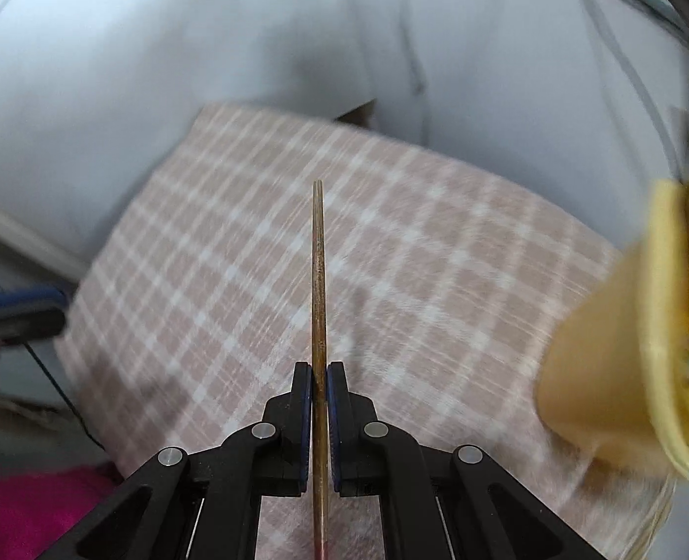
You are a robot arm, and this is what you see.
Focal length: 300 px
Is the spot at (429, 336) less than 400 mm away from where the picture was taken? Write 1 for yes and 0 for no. 1
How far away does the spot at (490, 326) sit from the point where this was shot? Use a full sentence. From the lens, the spot at (490, 326) is about 197 mm away.
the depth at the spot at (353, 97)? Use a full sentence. From the viewpoint of this photo, the spot at (353, 97) is 483 mm away.
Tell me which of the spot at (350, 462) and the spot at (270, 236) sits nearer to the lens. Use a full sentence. Out of the spot at (350, 462) and the spot at (270, 236), closest to the camera is the spot at (350, 462).
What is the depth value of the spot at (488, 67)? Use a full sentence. The picture puts the spot at (488, 67) at a depth of 220 mm.
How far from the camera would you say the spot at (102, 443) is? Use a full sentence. The depth of the spot at (102, 443) is 223 mm.
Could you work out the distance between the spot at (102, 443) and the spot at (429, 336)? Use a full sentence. As the crow flies, the spot at (102, 443) to the spot at (429, 336) is 365 mm.
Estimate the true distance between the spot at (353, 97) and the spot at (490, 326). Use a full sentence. Between the spot at (353, 97) and the spot at (490, 326), the distance is 472 mm.
